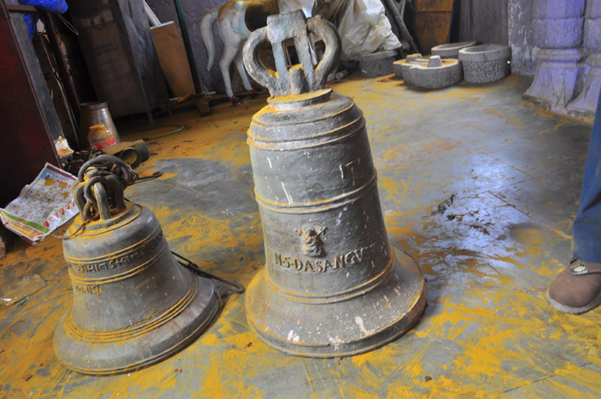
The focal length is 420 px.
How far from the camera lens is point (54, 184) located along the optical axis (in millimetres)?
3809

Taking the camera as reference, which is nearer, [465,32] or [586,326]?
[586,326]

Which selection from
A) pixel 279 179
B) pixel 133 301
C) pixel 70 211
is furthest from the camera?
pixel 70 211

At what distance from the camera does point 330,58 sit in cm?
170

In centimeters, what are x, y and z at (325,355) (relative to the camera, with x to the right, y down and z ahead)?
(11, 67, 180)

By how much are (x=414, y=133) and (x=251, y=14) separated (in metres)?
4.58

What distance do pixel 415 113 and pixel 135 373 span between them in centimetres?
434

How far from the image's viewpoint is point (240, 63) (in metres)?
7.83

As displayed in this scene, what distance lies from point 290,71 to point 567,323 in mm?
1582

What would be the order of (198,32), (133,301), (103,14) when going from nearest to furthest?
(133,301), (103,14), (198,32)

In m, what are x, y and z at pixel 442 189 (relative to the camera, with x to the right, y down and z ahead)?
(1.07, -0.08, 3.15)

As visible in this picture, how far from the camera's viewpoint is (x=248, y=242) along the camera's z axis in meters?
2.89

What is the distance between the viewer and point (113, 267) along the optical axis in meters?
1.96

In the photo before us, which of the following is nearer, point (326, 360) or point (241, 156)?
point (326, 360)

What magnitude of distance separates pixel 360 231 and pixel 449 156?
2.20m

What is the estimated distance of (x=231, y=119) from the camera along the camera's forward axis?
6539 mm

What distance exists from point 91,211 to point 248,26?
21.4 feet

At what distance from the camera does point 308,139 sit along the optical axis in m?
1.64

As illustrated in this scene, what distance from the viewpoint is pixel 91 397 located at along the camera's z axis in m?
1.82

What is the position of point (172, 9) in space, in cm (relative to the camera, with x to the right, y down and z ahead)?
(-267, -398, 873)

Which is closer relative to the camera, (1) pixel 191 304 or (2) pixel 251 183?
(1) pixel 191 304

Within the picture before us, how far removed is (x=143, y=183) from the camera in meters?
4.36

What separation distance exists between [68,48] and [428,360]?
6990 mm
